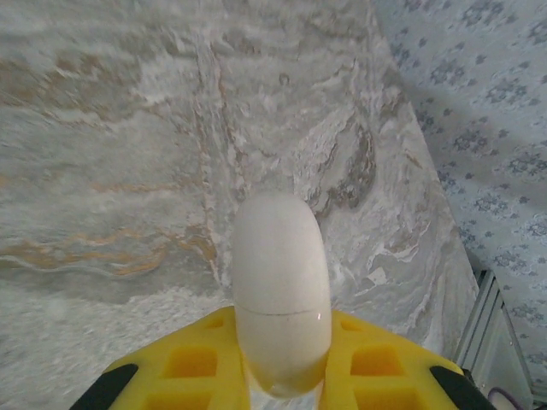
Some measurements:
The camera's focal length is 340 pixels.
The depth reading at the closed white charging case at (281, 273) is 2.5 inches.
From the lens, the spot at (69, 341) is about 7.2 inches away.
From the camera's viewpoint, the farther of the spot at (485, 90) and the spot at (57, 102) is the spot at (485, 90).
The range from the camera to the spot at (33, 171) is 7.1 inches.
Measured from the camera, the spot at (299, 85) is 13.1 inches away.
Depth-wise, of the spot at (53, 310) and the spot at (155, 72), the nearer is the spot at (53, 310).
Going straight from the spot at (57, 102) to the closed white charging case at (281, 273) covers 7.8 inches.
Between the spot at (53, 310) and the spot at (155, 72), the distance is 6.5 inches.
